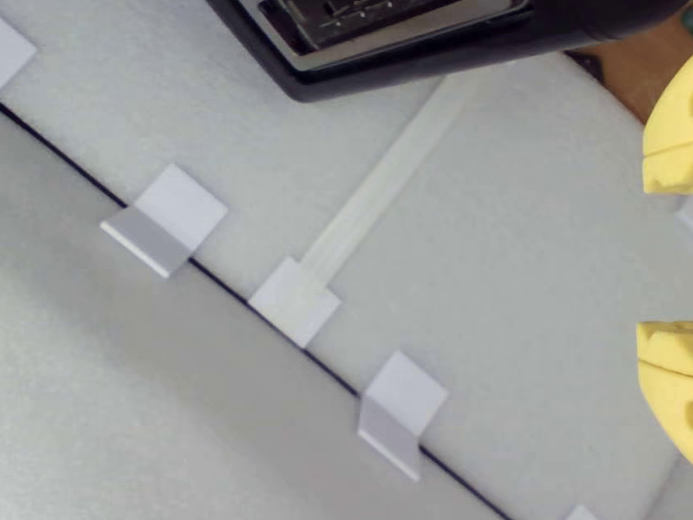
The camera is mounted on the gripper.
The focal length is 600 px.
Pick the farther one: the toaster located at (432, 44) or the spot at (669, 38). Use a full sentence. Of the two, the toaster located at (432, 44) and the spot at (669, 38), the farther is the spot at (669, 38).
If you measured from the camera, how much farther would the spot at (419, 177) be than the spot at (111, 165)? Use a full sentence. The spot at (419, 177) sits deeper in the scene than the spot at (111, 165), by 9.1 centimetres.
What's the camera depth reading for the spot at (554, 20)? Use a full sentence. The distance from the camera to the spot at (554, 20) is 33.2 centimetres.
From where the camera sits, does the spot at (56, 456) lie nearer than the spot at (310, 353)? Yes
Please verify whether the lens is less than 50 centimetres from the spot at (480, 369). No
